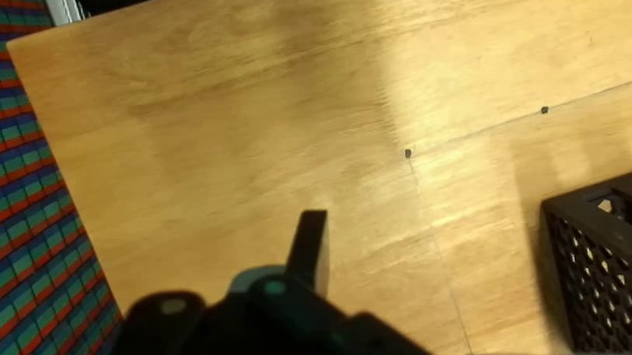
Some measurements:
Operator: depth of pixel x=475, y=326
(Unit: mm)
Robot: Around 416 millimeters.
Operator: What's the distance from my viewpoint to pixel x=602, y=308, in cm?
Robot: That's 34.5 centimeters.
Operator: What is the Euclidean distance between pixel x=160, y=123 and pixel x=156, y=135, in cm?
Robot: Straight line: 0.9 centimeters.
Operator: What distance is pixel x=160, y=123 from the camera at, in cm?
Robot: Approximately 38.5 centimeters.
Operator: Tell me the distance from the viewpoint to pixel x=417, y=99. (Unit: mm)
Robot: Close to 384 millimeters.
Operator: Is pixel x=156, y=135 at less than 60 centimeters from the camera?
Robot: yes
